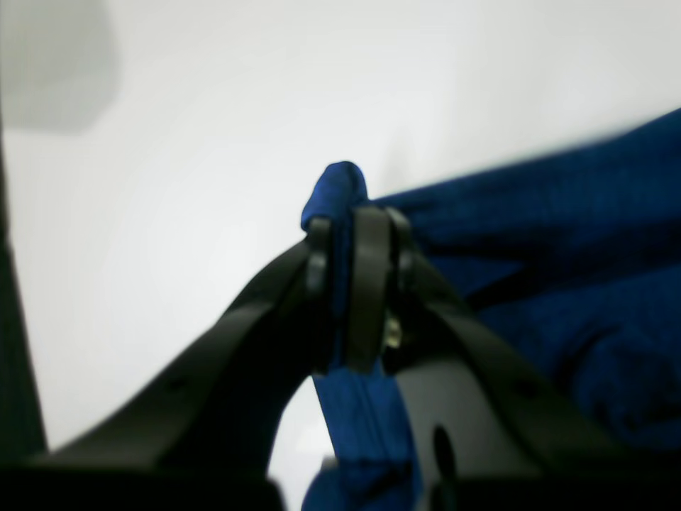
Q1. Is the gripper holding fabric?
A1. Yes, the gripper is pinching a piece of fabric.

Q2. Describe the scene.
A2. A dark gripper pinches a fold of navy blue fabric above a plain white surface. The rest of the fabric spreads out to the right and below, with several folds. A dark area runs along the left edge, and a soft grey shadow is in the upper left corner.

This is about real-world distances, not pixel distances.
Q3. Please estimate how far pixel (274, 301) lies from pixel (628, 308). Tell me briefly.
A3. Pixel (274, 301) and pixel (628, 308) sit about 6.3 inches from each other.

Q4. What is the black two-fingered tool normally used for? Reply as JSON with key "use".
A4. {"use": "gripping and holding objects"}

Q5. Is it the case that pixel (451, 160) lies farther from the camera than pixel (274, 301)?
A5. Yes

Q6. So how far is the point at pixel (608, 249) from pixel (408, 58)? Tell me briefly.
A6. The point at pixel (608, 249) and pixel (408, 58) are 5.8 inches apart.

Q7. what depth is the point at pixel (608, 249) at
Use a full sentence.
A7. The camera sees the point at pixel (608, 249) at a depth of 6.5 inches.

